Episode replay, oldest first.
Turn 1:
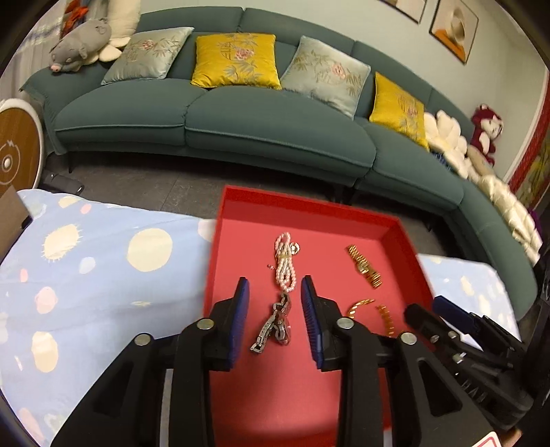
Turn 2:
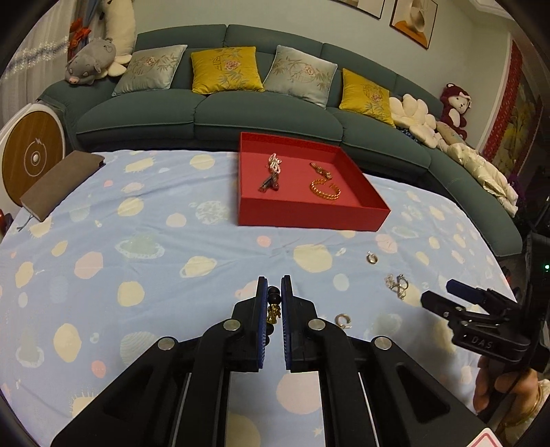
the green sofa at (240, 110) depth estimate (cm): 82
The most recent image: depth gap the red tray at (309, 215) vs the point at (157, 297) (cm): 10
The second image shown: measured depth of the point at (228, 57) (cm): 93
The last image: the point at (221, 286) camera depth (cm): 22
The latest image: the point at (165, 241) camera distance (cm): 25
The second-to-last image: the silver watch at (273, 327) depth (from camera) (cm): 17
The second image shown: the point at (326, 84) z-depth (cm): 109
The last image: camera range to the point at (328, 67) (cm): 106
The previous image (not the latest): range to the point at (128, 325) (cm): 14
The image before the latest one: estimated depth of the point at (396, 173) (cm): 74
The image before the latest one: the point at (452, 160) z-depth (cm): 90
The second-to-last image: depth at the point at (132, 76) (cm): 65
